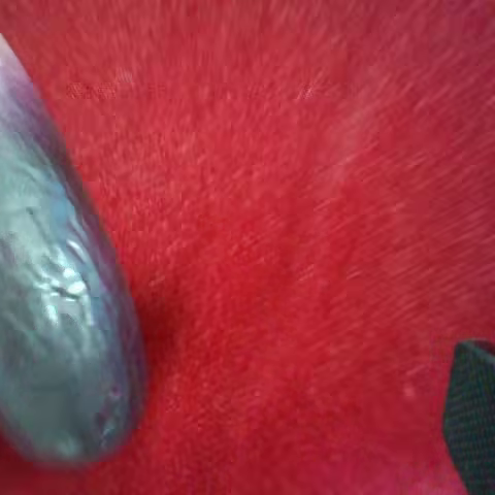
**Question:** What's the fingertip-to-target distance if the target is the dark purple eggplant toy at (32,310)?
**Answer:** 1.6 inches

